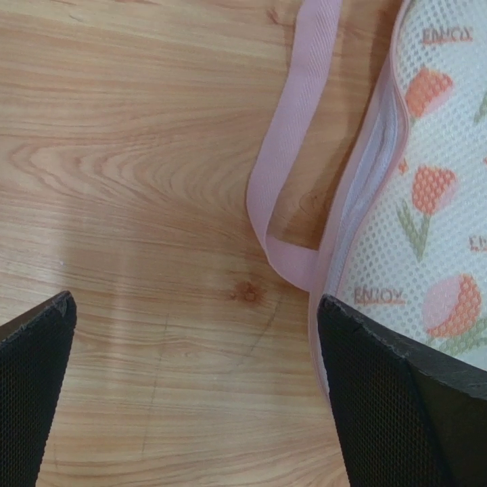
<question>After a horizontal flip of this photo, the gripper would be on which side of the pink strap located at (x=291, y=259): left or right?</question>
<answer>Right</answer>
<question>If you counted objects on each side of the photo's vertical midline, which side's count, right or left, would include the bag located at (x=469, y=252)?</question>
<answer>Right</answer>
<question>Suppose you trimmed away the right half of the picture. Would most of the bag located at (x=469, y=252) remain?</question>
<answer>No</answer>
